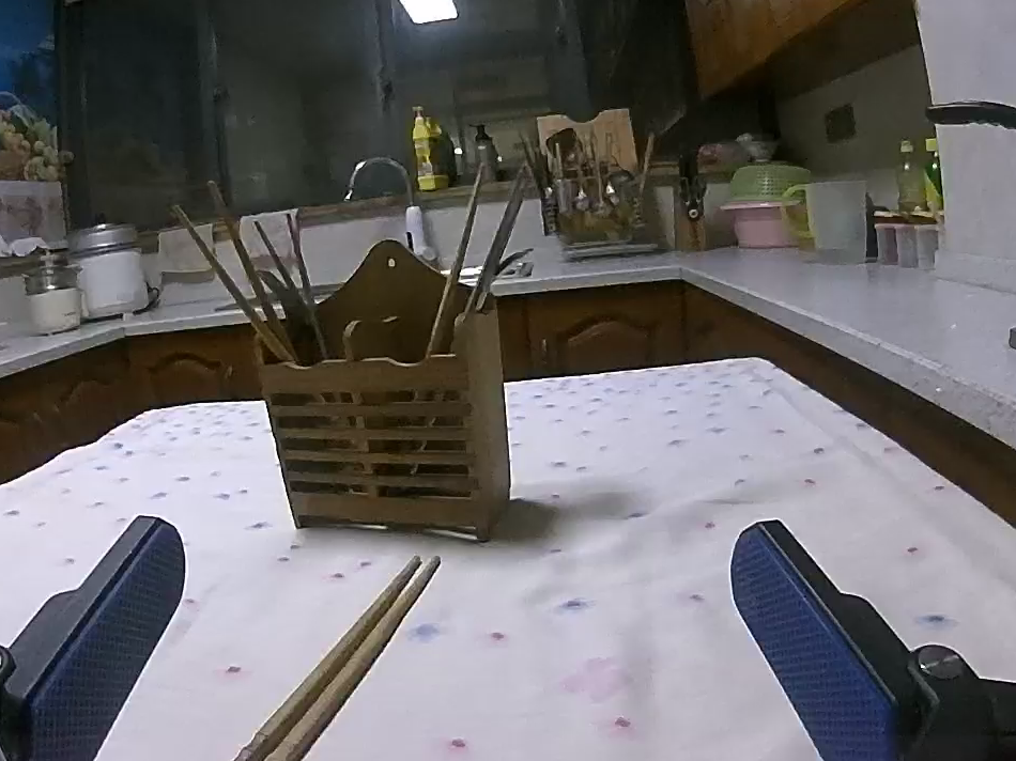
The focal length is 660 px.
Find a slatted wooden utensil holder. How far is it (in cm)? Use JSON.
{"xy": [388, 435], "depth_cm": 40.0}
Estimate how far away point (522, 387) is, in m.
0.751
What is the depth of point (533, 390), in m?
0.721
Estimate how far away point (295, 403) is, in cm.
41.9
